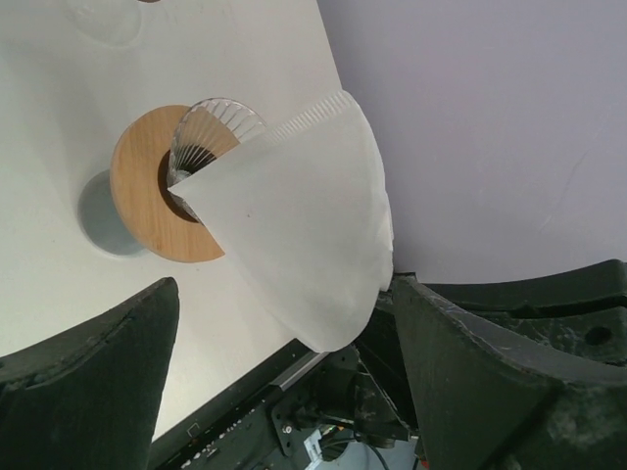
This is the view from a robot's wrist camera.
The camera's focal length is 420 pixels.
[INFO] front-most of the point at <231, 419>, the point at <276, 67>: the point at <231, 419>
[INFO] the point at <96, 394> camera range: 3.3 inches
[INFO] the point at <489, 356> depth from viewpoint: 3.2 inches
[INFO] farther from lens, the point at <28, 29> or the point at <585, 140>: the point at <585, 140>
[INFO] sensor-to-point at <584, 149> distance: 23.3 inches
